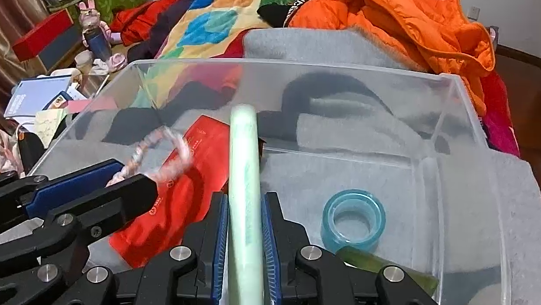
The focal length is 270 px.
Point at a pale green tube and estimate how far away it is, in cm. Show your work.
Location: (244, 208)
Opposite edges: (229, 210), (261, 210)
Size in the image = 261 - 229 = 32 px
True size ≈ 1.4 cm
Distance = focal length × true size / size in the image = 270 × 1.4 / 32 = 11.8 cm
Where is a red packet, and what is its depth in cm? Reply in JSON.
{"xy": [176, 194], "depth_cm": 18.0}
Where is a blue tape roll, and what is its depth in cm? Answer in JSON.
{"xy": [353, 214], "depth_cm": 14.5}
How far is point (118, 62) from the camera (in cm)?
94.1
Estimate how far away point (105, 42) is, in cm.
99.9
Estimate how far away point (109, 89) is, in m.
0.198
